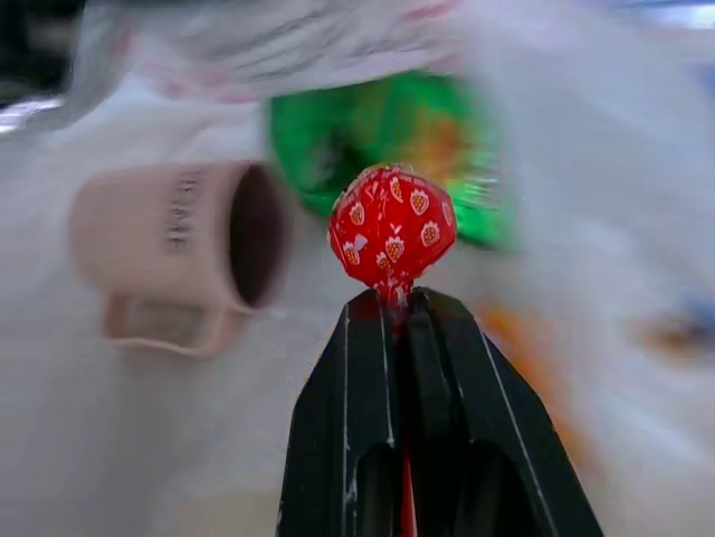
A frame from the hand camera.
[INFO] measured depth of the red strawberry-print lollipop at pixel (391, 227): 92 mm.
[INFO] distance from camera to the spot at (370, 273): 94 mm.
